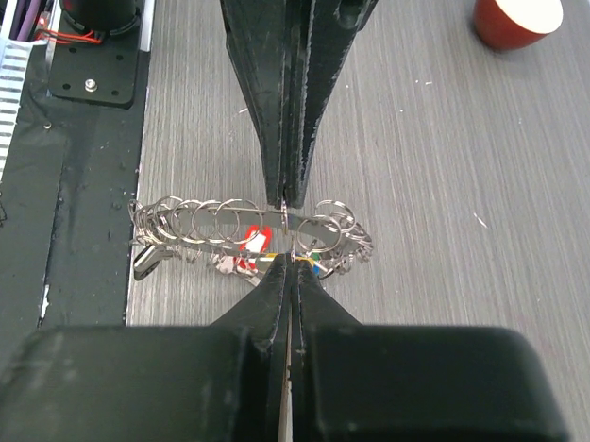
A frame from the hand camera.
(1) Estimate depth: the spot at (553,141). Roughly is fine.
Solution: around 20 in
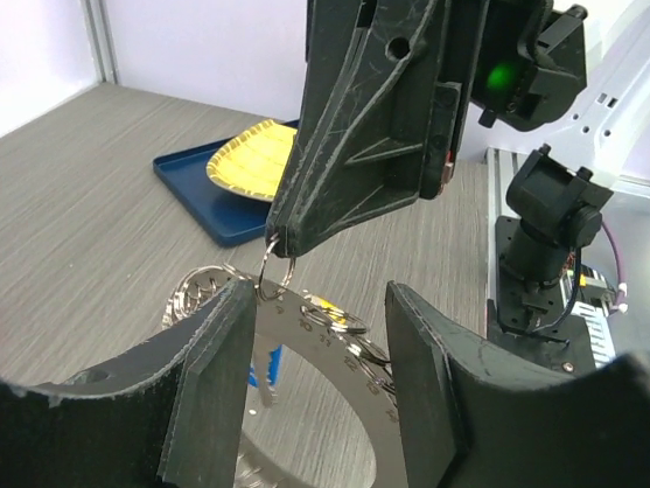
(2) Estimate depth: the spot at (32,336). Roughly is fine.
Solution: around 16 in
